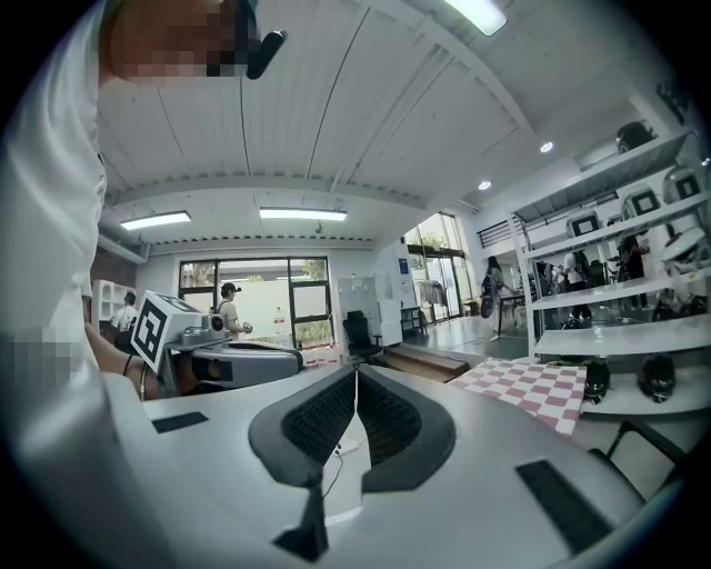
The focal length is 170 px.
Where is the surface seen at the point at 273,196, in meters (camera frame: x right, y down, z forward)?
(-1.188, -1.293, 2.127)

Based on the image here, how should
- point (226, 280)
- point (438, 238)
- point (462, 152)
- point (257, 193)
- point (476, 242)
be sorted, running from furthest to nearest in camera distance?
point (476, 242), point (438, 238), point (226, 280), point (257, 193), point (462, 152)

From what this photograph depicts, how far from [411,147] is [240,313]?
4.234 metres

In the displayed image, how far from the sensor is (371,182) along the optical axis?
2.159 metres

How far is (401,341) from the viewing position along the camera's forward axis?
3.723m

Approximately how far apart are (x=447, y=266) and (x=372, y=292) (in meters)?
3.770

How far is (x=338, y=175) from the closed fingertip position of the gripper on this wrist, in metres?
2.057

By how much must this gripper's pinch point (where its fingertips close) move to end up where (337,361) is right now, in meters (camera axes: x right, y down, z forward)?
(-0.369, 1.482, 3.082)

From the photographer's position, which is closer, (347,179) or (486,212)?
(347,179)

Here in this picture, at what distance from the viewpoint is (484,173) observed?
1.646 metres

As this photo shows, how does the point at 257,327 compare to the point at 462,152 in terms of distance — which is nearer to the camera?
the point at 462,152

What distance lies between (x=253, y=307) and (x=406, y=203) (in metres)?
3.687

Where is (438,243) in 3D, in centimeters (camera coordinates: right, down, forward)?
(309.8, -155.9, 585.8)

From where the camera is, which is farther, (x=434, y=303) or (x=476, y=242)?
(x=476, y=242)

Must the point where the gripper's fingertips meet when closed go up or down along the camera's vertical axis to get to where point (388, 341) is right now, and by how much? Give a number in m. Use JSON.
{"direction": "down", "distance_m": 1.210}

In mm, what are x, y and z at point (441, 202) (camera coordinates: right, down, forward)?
(1380, -1331, 2379)

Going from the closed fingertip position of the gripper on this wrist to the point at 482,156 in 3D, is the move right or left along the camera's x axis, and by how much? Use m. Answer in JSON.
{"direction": "right", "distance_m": 1.670}

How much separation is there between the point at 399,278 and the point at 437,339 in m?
1.915

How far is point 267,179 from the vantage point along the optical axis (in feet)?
5.634

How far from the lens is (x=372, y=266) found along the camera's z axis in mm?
4342

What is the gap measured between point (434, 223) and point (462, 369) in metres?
5.646

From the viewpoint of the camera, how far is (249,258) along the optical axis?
137.74 inches

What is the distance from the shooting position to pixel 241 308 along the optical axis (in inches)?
129.50

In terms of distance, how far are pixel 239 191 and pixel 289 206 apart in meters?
0.877

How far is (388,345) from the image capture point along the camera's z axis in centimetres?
360.8

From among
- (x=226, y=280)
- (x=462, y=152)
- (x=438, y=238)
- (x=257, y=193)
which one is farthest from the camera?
(x=438, y=238)

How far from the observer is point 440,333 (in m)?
3.701
